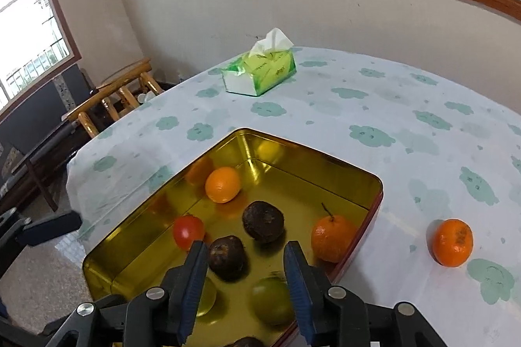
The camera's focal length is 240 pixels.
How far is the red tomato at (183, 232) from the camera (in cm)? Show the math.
Actual size ≈ 3.2 cm
Edge pixels: (174, 240), (201, 220)
Size in the image = √((201 - 174)² + (240 - 220)²) = 34 px
Depth = focal length × actual size / size in the image = 240 × 3.2 / 34 = 22.6 cm
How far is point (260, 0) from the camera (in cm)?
82.7
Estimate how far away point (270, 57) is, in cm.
43.2
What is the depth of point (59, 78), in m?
1.667
